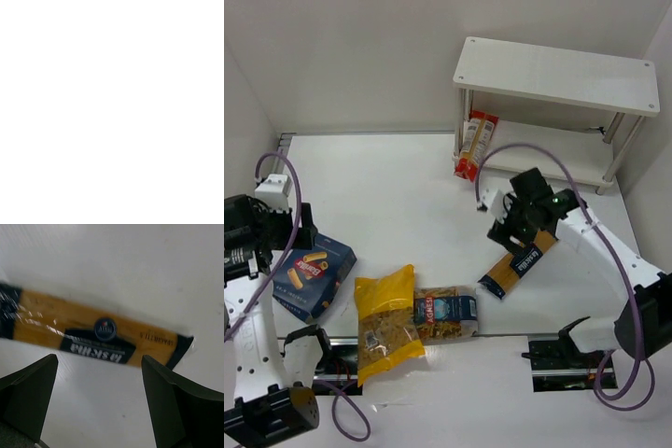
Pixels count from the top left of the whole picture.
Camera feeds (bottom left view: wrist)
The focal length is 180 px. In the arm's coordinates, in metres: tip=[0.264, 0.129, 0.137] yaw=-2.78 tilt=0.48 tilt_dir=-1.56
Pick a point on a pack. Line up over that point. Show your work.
Pack: at (92, 336)
Spot straight below the gripper: (89, 318)
Gap right in the image ≈ 0.003 m
Gap up in the image ≈ -0.023 m
Image right, in the arm's axes = (cos(yaw), sin(yaw)) = (cos(-2.78), sin(-2.78)) = (-0.935, -0.354)
Image up, in the arm's axes = (-sin(yaw), cos(yaw)) = (0.354, -0.935)
Move = gap right × image right + gap up × image up = 0.003 × (-0.935, -0.354) + (-0.023) × (0.354, -0.935) = (-0.011, 0.020) m
Target = tip + move = (0.264, 0.129) + (-0.011, 0.020) = (0.253, 0.149) m
Distance to move = √((-0.011)² + 0.020²) = 0.023 m
Already lined up (within 0.02 m)? 0.023 ≥ 0.02, so no
